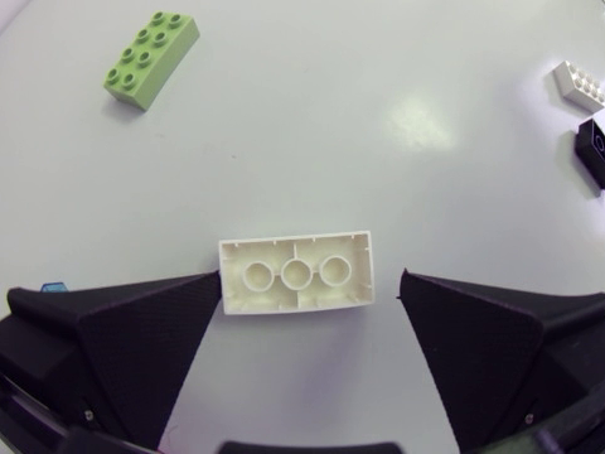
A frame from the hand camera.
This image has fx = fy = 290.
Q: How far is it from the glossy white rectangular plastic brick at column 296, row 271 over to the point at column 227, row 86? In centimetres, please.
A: 11.0 cm.
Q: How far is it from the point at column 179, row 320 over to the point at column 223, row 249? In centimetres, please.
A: 4.2 cm.
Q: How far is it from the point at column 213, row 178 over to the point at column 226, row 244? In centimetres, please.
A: 4.3 cm.
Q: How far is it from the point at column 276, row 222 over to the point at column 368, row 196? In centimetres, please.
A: 4.8 cm.
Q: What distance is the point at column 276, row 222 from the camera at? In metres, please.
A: 0.139 m.
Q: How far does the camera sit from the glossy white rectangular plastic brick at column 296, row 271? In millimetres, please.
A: 116 mm.
